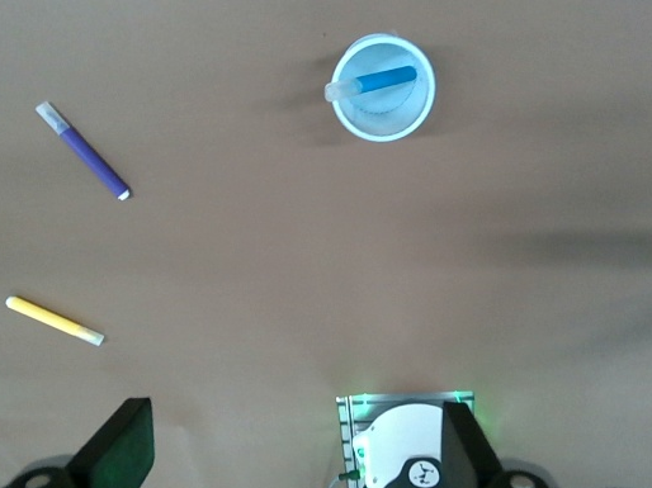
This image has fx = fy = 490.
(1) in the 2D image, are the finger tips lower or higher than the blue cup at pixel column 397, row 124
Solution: lower
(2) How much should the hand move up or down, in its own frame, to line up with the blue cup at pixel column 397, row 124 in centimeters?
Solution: 12.9 up
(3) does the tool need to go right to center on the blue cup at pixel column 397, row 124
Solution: yes
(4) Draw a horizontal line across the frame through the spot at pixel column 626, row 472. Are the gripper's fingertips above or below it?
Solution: above
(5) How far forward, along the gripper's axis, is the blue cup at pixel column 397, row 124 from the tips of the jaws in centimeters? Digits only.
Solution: 32.7
